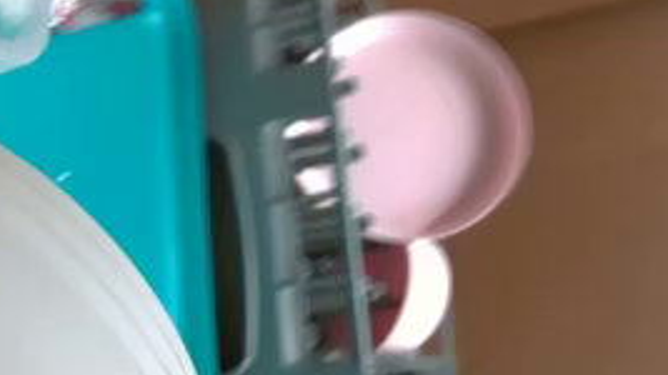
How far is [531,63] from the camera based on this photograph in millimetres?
1164

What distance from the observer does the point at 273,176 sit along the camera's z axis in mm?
516

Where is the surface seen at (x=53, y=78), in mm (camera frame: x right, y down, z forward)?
(-130, -51, 367)

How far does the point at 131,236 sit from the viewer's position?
0.421 metres

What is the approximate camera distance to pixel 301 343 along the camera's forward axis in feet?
1.610

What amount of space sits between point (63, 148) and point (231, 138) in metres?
0.169

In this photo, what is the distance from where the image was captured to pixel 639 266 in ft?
3.528

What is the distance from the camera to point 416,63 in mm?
686

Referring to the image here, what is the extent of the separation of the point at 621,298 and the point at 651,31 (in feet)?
1.145

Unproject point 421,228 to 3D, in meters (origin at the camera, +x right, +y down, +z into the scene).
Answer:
(0.065, 0.033, 0.645)

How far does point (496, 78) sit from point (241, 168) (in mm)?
254

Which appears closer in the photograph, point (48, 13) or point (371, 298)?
point (48, 13)

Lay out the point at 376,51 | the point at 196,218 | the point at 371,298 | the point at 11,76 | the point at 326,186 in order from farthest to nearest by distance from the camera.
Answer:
1. the point at 376,51
2. the point at 371,298
3. the point at 326,186
4. the point at 196,218
5. the point at 11,76

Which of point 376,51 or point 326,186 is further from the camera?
point 376,51

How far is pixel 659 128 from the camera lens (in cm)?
110.4

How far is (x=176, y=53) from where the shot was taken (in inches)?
20.19

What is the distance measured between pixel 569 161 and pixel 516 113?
19.11 inches

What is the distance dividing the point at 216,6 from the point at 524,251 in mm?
688

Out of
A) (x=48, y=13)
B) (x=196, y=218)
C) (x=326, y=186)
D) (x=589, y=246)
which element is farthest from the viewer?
(x=589, y=246)

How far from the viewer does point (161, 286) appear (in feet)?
1.469

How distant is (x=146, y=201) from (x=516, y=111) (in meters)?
0.338

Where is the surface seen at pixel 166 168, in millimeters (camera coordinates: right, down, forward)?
(-101, -11, 479)
